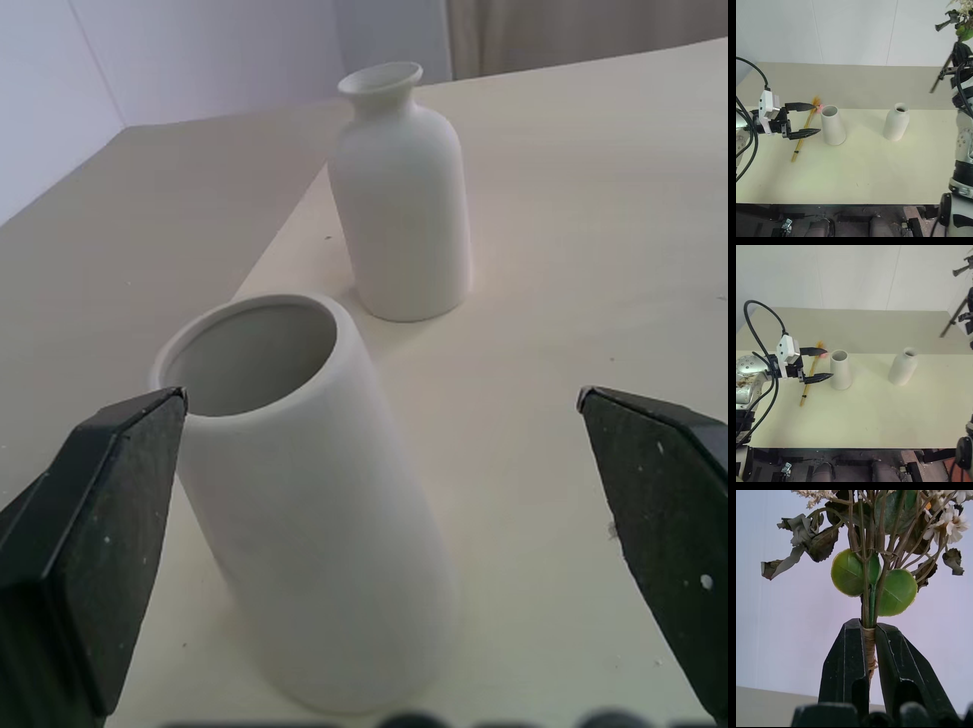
Tell me how far into the scene the matte white cone-shaped vase @ (302, 501) sits, measured from the camera. Report lengths in cm. No need to be exact.

16 centimetres

distance from camera to the point at (355, 602)? Report lengths in cm. No need to be exact.

19 centimetres

is the point at (381, 299) behind the point at (146, 140) depth-wise

No

How far does the point at (382, 281) lie from the point of view of this shot? Report lengths in cm. No need to be exact.

36 centimetres

what is distance of the point at (113, 418) to the camera
Report lengths in cm. No need to be exact.

8 centimetres

